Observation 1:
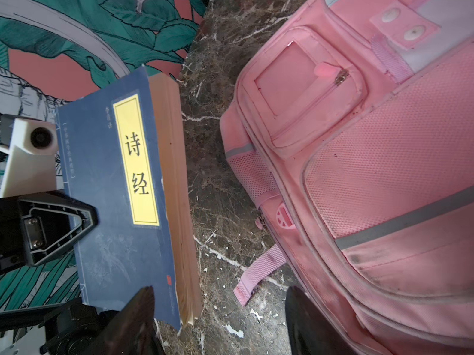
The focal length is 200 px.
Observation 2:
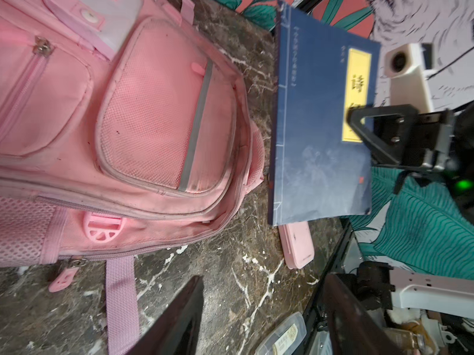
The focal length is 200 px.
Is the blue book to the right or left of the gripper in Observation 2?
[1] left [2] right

[2]

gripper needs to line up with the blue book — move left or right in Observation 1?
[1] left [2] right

[1]

